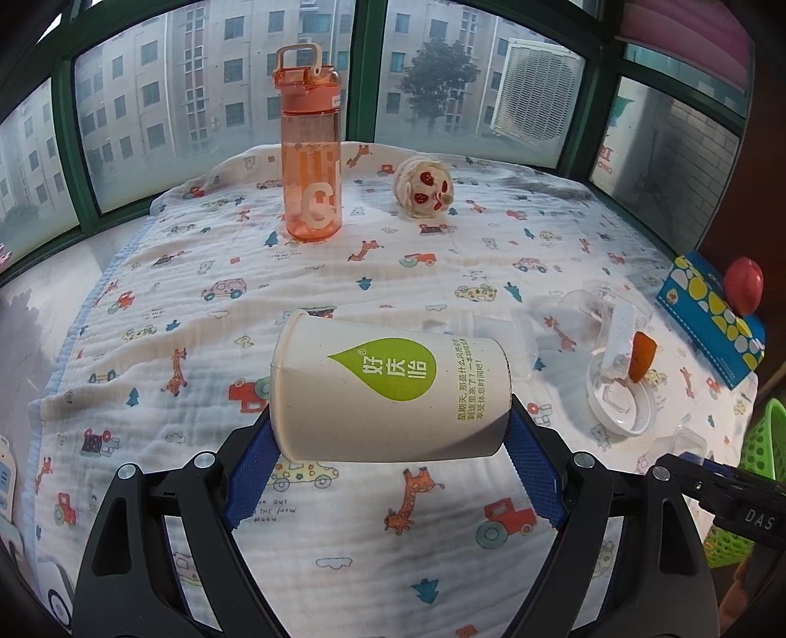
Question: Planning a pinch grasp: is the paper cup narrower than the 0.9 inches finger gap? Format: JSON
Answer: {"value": false}

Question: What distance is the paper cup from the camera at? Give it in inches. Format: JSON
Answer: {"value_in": 3.7}

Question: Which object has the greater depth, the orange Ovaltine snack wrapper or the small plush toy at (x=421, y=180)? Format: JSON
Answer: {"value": "small plush toy"}

